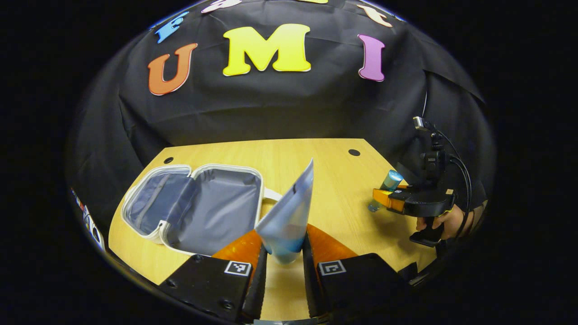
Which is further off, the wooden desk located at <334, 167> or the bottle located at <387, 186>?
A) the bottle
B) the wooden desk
B
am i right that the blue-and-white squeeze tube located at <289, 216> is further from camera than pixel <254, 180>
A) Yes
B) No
B
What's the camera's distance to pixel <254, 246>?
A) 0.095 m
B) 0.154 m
A
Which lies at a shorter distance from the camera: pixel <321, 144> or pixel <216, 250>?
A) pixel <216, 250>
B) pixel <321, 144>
A
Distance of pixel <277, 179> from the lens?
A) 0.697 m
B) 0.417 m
B
